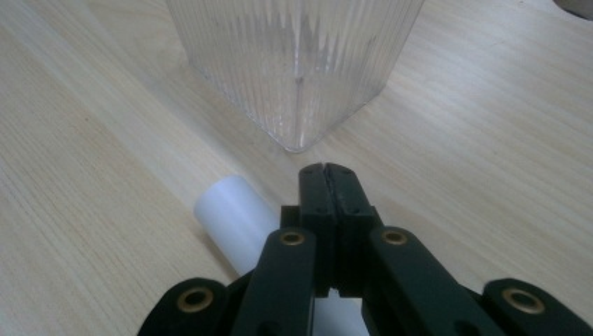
The real-world distance between the spot at column 260, row 195 and the spot at column 245, row 205 is approximately 3 centimeters.
Along the camera's viewing axis, the spot at column 56, row 196 is 14 centimeters out.
The depth of the spot at column 113, row 87 is 17 centimeters.
Between the spot at column 245, row 205 and the spot at column 495, row 16, the one that lies farther from the camera is the spot at column 495, row 16.
From the spot at column 189, row 130 to the spot at column 495, row 16 it is 24 centimeters.
The distance from the camera to the spot at column 189, row 130 is 16 centimeters.
Looking at the spot at column 260, row 195 and the spot at column 141, row 273, what sits nearer the lens is the spot at column 141, row 273.
Straight-line distance, the spot at column 141, row 273 to the spot at column 113, row 87: 11 centimeters.
